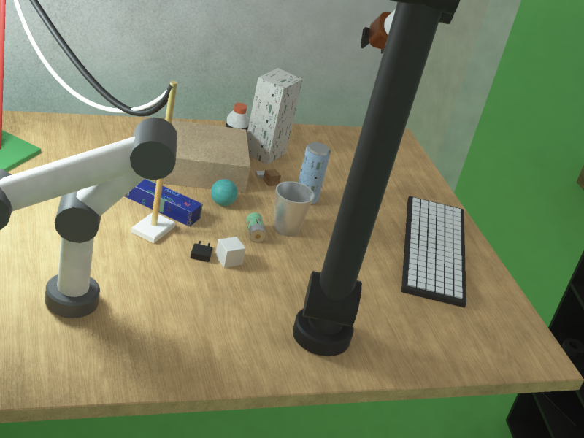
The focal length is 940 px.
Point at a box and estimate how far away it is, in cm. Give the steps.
Location: (272, 114)
Edge pixels: (261, 161), (282, 70)
Apparent size = sqrt((282 - 261)**2 + (161 - 70)**2) = 93 px
Physical size ~ 21.6 cm
Depth = focal length * physical size / apparent size = 940 * 21.6 / 93 = 218.3 cm
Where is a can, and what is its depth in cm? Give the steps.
Location: (314, 167)
Edge pixels: (300, 169), (324, 175)
Apparent size = sqrt((324 - 300)**2 + (175 - 169)**2) = 25 px
Physical size ~ 5.2 cm
Depth = focal length * physical size / apparent size = 940 * 5.2 / 25 = 195.5 cm
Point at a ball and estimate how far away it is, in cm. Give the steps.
Location: (224, 192)
Edge pixels: (224, 179), (224, 205)
Apparent size = 205 - 179 = 26 px
Physical size ~ 5.5 cm
Depth = focal length * physical size / apparent size = 940 * 5.5 / 26 = 198.8 cm
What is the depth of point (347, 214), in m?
1.502
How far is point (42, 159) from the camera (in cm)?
200.1
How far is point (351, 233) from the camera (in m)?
1.517
